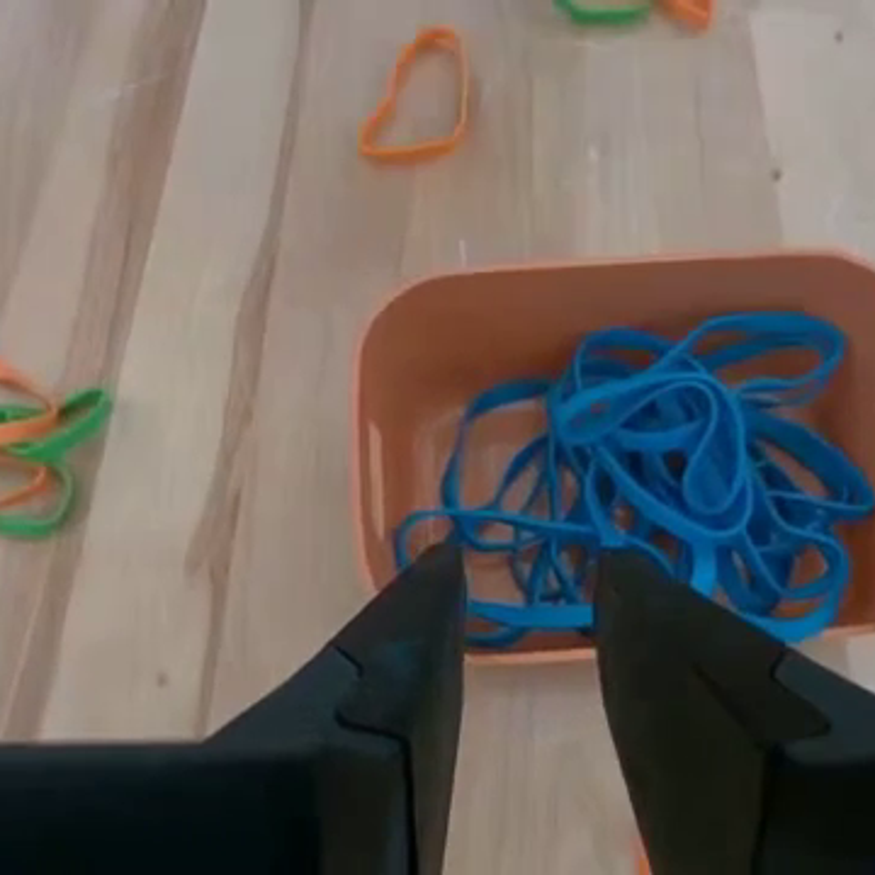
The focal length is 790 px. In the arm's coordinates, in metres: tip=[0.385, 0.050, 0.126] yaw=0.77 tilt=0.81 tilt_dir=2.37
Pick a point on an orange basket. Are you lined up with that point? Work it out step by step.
Orange basket: pixel (480, 329)
Spot straight below the gripper: (509, 702)
Error right in the image ≈ -0.007 m
Error up in the image ≈ 0.100 m
Image right, in the arm's axes = (cos(yaw), sin(yaw)) = (cos(0.77), sin(0.77)) = (0.718, 0.696)
Image up, in the arm's axes = (-sin(yaw), cos(yaw)) = (-0.696, 0.718)
Move = error right × image right + error up × image up = -0.007 × (0.718, 0.696) + 0.100 × (-0.696, 0.718) = (-0.075, 0.067) m
New position = tip + move = (0.385, 0.050) + (-0.075, 0.067) = (0.310, 0.117) m
Distance to move = √((-0.075)² + 0.067²) = 0.101 m
Lined up (within 0.02 m)? 0.101 ≥ 0.02, so no
